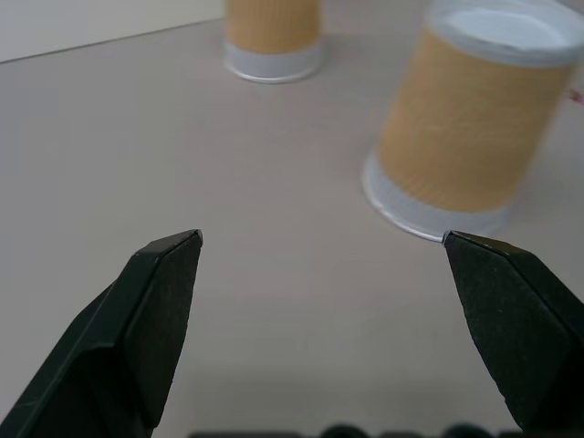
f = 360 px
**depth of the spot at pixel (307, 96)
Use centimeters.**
24.0 cm

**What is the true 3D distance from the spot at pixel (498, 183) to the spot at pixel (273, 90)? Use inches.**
6.1 in

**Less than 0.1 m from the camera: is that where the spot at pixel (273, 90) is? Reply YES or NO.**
NO

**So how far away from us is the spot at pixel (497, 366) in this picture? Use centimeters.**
7.7 cm

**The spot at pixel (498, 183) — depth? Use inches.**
5.8 in

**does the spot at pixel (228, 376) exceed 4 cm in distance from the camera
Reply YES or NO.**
YES

